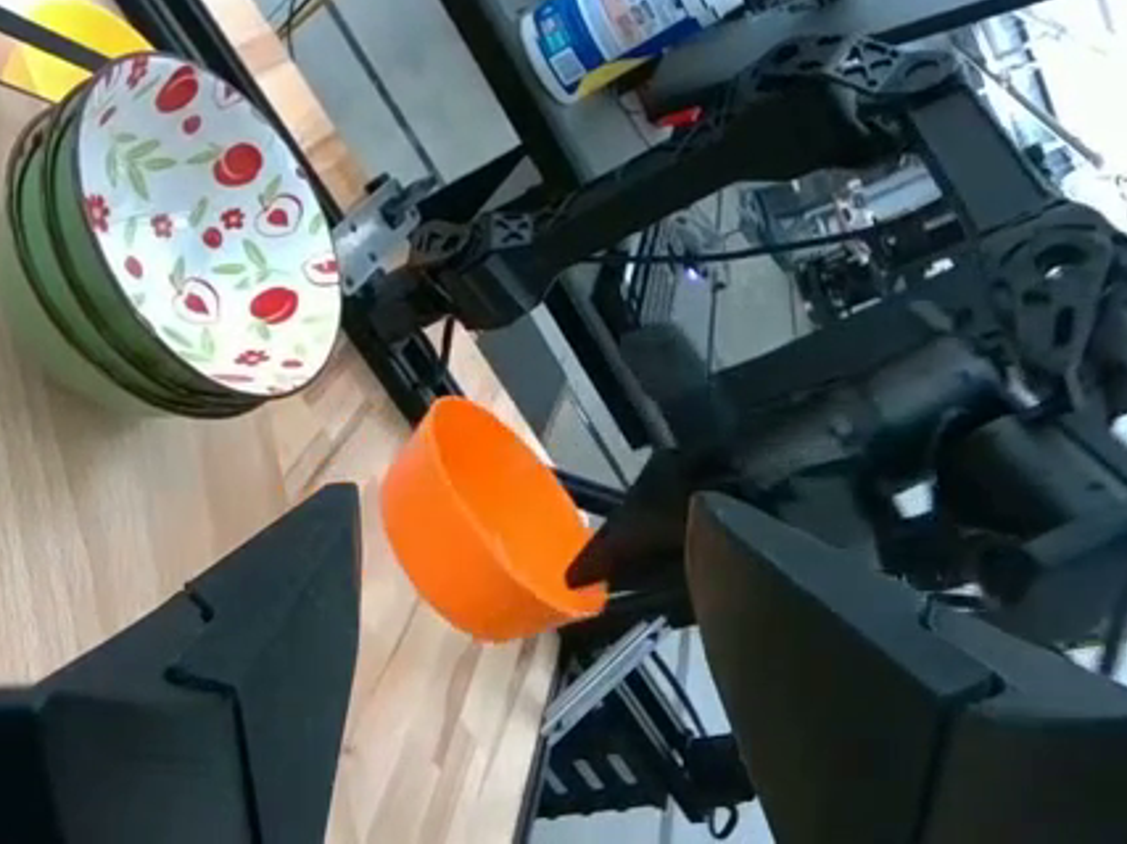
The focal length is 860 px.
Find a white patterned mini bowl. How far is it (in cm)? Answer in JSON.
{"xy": [207, 225], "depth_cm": 32.7}
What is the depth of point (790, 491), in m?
0.367
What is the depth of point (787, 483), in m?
0.367
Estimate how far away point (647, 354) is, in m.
0.382
